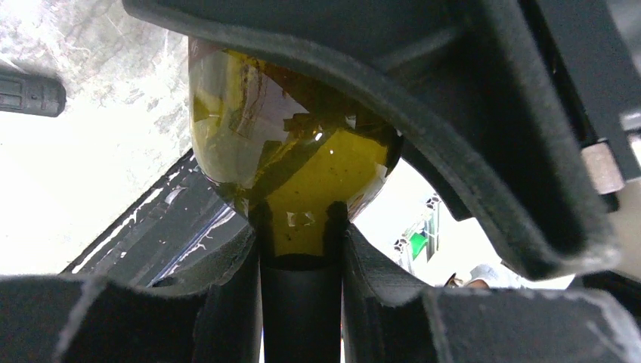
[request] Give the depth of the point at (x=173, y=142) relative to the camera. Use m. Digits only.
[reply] 0.226
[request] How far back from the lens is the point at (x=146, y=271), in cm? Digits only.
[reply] 25.8
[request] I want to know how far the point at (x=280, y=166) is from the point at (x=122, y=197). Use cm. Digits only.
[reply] 17.7
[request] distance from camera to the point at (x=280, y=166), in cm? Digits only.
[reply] 9.0
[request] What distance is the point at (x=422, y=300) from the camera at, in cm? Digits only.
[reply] 3.9
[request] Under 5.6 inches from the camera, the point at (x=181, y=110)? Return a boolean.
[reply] False
